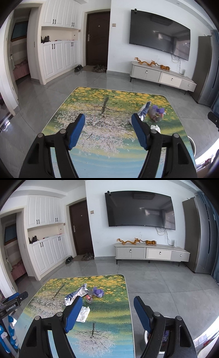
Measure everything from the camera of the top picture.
Operator: For the spot at (69, 59) and the spot at (175, 124), how much farther from the camera is the first? No need to be exact.
Robot: about 185 centimeters
Operator: depth from camera for the purple wrapper at pixel (159, 110)
No need to be exact.
Robot: about 33 centimeters
Operator: Which sits further from the lens, the blue-and-white wrapper at pixel (143, 109) or the spot at (169, 111)?
Robot: the spot at (169, 111)
